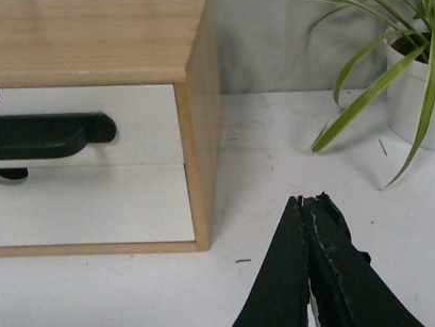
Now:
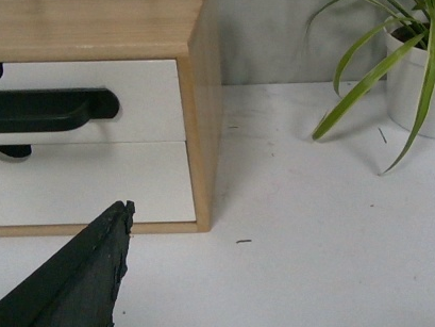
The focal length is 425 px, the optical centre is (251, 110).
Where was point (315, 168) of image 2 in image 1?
[315, 183]
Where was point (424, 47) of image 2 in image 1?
[425, 60]
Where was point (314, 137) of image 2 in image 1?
[314, 150]
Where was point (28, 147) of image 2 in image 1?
[24, 170]
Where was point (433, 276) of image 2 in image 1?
[434, 297]
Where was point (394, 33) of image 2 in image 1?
[394, 44]
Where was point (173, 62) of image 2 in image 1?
[171, 87]
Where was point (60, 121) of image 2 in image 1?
[56, 149]
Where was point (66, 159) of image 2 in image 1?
[63, 182]
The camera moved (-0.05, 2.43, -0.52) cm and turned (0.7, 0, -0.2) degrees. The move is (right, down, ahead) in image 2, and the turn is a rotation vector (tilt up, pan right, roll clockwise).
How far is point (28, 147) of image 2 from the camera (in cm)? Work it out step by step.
In image 1: (24, 170)
Lens distortion: small
Corrected for the turn = (24, 170) rotated by (-0.7, 0, 0.2) degrees = (23, 175)
Shift in y = 175 - 147 = 28 px
Pixels from centre = 175 - 110 = 65 px
Depth = (focal length * move down - pixels from centre * move ahead) / shift = (425 * 2.43 - 65 * (-0.52)) / 28 = (1032.75 - (-33.8)) / 28 = 1066.55 / 28 = 38.1 cm
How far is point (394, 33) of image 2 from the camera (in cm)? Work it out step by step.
In image 1: (394, 44)
Lens distortion: small
Corrected for the turn = (394, 44) rotated by (-0.7, 0, 0.2) degrees = (394, 50)
Shift in y = 50 - 33 = 17 px
Pixels from centre = 50 - 110 = -60 px
Depth = (focal length * move down - pixels from centre * move ahead) / shift = (425 * 2.43 - (-60) * (-0.52)) / 17 = (1032.75 - 31.2) / 17 = 1001.55 / 17 = 58.9 cm
